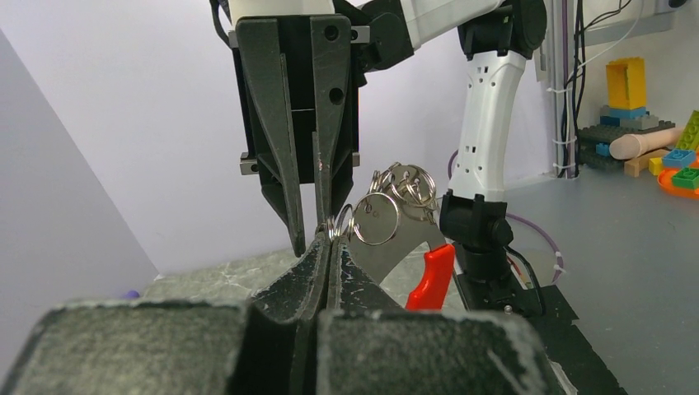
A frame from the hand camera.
Along the camera's viewing axis, point (431,109) is 0.734 meters out.
The actual distance between point (44,161) and point (587,351) is close to 0.961 meters.
Point (344,28) lies at roughly 0.186 meters from the camera.
